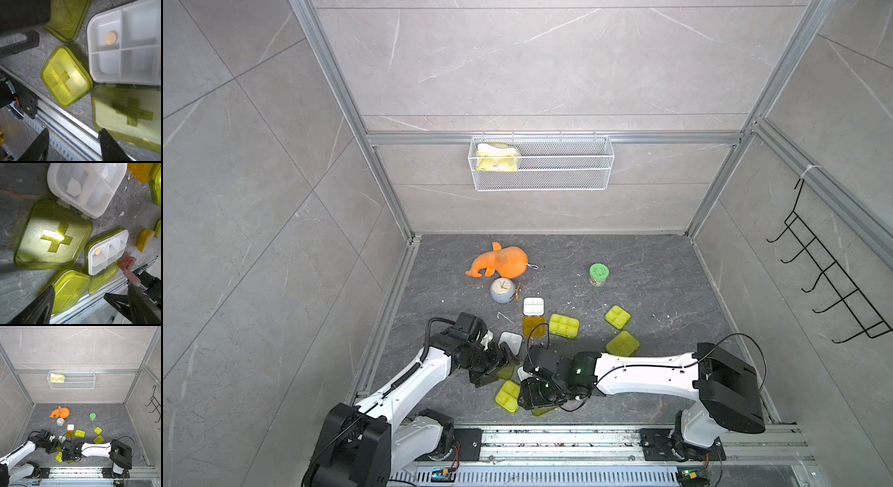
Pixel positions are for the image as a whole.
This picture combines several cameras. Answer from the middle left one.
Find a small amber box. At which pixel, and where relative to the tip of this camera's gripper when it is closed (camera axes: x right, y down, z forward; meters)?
(145, 240), offset (0.160, -0.055, 0.123)

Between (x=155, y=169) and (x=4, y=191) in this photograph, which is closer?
(x=4, y=191)

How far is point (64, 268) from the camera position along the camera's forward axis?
0.134 metres

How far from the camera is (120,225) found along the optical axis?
16.4cm

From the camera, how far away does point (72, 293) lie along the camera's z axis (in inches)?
5.74

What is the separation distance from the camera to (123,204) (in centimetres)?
13.8

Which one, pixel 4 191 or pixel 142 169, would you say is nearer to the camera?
pixel 4 191

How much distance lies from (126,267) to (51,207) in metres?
0.236

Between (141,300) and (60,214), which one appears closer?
(141,300)

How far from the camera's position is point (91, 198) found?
8.7cm

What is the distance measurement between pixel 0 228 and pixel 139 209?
215 mm

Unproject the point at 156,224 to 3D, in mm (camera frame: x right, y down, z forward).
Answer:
(250, -59, 268)

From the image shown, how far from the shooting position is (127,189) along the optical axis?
4.99 inches

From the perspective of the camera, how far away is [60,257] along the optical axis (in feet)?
0.404

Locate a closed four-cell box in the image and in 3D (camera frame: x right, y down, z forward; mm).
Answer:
(71, 291), at (-13, 67, 141)

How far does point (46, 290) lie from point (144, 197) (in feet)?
0.703

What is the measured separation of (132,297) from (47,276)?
10.5cm

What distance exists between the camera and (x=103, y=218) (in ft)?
0.428

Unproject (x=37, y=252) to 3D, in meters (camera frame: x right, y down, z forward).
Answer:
(-0.046, 0.009, 0.104)

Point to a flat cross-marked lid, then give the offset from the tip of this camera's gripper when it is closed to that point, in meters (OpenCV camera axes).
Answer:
(53, 235), offset (-0.041, -0.055, 0.006)
